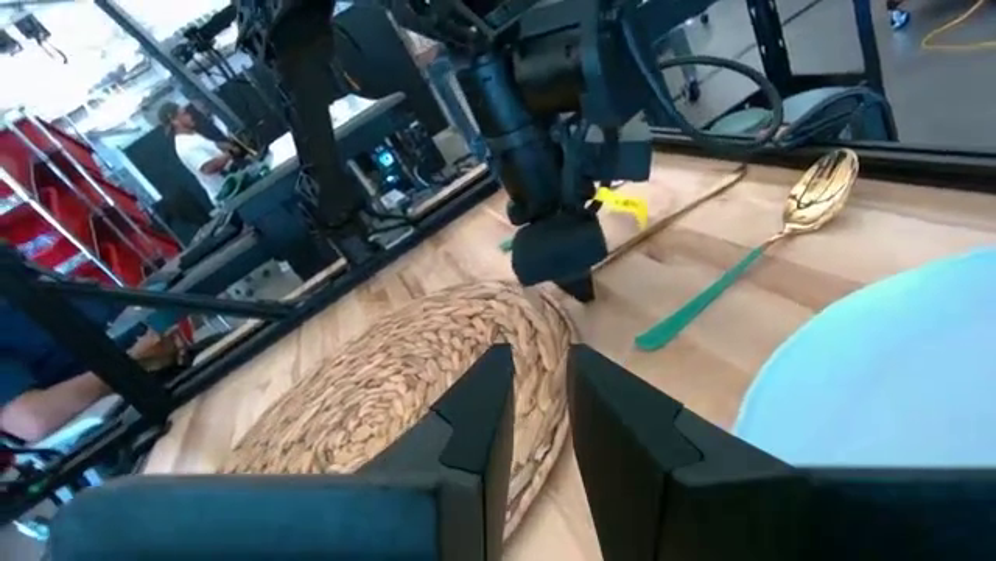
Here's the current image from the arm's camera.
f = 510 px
1. Please find the distance between the gold-bowled spoon at column 733, row 265 and the gripper's fingertips.
(A) 55.5 centimeters
(B) 30.4 centimeters
(B)
